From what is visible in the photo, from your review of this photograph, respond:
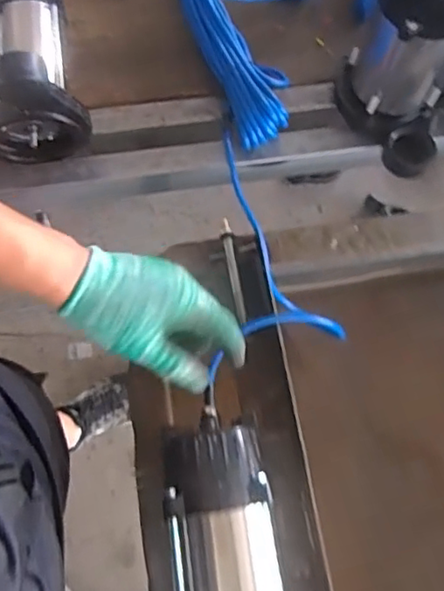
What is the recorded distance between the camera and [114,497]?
1323mm

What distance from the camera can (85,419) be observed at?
1247 millimetres

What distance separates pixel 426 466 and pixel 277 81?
53.8 cm

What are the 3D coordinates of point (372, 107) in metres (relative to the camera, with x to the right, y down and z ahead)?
(0.172, -0.219, 0.627)

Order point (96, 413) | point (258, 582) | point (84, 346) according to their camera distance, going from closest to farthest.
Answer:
point (258, 582), point (96, 413), point (84, 346)

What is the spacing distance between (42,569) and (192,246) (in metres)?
0.33

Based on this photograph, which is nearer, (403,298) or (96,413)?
(403,298)

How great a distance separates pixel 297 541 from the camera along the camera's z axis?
578 mm

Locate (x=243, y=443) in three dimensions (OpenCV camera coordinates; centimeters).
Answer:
(1.6, 11.4, 51.9)

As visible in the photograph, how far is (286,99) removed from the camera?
0.69 m

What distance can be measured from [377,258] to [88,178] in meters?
0.35

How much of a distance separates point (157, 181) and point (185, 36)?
206 mm

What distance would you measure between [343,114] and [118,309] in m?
0.41

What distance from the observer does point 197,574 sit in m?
0.51

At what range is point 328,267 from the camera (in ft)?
2.23

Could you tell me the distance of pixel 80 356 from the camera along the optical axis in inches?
54.89

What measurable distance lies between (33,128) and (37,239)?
0.25 meters

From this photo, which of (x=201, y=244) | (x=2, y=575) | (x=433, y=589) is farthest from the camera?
(x=433, y=589)

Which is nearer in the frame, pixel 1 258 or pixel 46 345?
pixel 1 258

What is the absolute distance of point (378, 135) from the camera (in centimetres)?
66.1

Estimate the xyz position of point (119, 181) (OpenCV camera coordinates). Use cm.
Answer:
(-12.4, -14.0, 66.0)

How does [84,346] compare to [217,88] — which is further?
[84,346]

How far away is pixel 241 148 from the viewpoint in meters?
0.66
